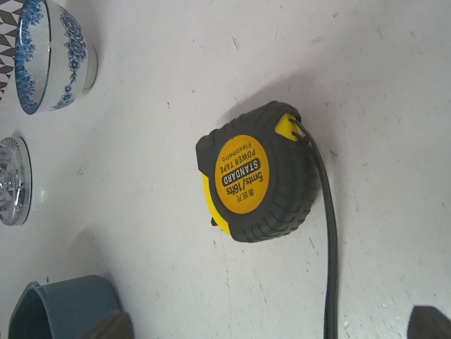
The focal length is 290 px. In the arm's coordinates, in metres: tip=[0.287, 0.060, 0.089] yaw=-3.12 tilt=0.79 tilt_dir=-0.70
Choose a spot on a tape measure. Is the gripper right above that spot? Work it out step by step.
Tape measure: pixel (260, 158)
Going straight down, the gripper lands at: (347, 256)
Gap right in the picture ≈ -0.033 m
Gap up in the picture ≈ 0.049 m
Picture right, in the arm's axes = (cos(yaw), sin(yaw)) = (cos(-3.12), sin(-3.12)) = (-1.000, -0.022)
Picture up, in the arm's axes = (-sin(yaw), cos(yaw)) = (0.022, -1.000)
Move = gap right × picture right + gap up × picture up = -0.033 × (-1.000, -0.022) + 0.049 × (0.022, -1.000) = (0.034, -0.048) m
Target = tip + move = (0.287, 0.060) + (0.034, -0.048) = (0.321, 0.012) m
Distance to move = √(0.034² + (-0.048)²) = 0.059 m
Lined up (within 0.02 m)? 0.059 ≥ 0.02, so no
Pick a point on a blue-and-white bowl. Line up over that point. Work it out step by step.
Blue-and-white bowl: pixel (55, 66)
Going straight down, the gripper lands at: (347, 256)
Gap right in the picture ≈ -0.268 m
Gap up in the picture ≈ 0.132 m
Picture right, in the arm's axes = (cos(yaw), sin(yaw)) = (cos(-3.12), sin(-3.12)) = (-1.000, -0.022)
Picture up, in the arm's axes = (-sin(yaw), cos(yaw)) = (0.022, -1.000)
Move = gap right × picture right + gap up × picture up = -0.268 × (-1.000, -0.022) + 0.132 × (0.022, -1.000) = (0.271, -0.126) m
Target = tip + move = (0.287, 0.060) + (0.271, -0.126) = (0.558, -0.066) m
Distance to move = √(0.271² + (-0.126)²) = 0.299 m
Lined up before the move (within 0.02 m)? 0.299 ≥ 0.02, so no
